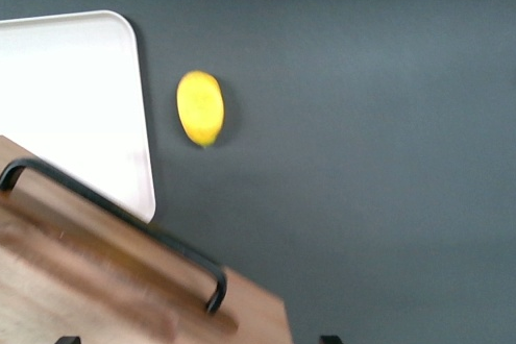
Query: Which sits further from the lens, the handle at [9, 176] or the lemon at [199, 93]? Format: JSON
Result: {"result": "lemon"}
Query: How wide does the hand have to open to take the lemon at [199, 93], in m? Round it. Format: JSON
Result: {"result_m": 0.05}
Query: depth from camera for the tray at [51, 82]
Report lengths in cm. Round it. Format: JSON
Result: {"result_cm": 50}
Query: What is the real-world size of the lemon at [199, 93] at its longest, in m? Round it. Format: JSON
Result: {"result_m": 0.09}
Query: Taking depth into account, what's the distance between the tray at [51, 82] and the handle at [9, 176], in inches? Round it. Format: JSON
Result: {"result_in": 14}
